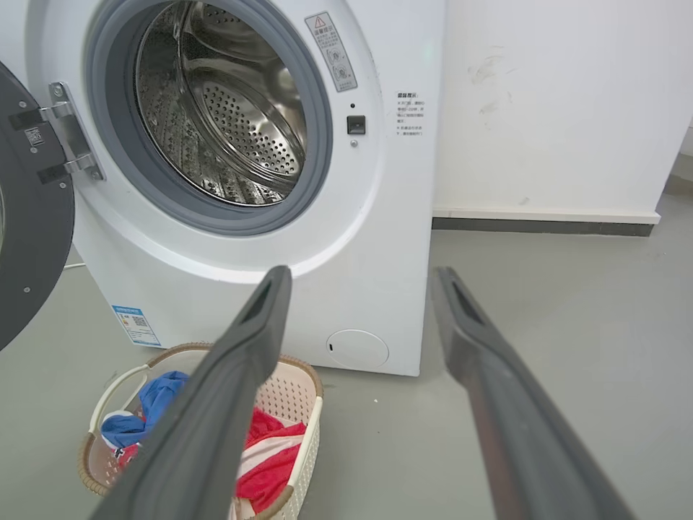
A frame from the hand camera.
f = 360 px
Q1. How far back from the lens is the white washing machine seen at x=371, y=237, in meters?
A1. 0.503 meters

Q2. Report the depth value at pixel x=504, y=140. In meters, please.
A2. 0.960 meters

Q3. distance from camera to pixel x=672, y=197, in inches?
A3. 48.0 inches

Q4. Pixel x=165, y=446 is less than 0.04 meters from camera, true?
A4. nope

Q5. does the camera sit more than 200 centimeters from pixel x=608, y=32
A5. nope

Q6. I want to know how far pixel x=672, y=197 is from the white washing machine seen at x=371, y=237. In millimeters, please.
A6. 1352 millimeters

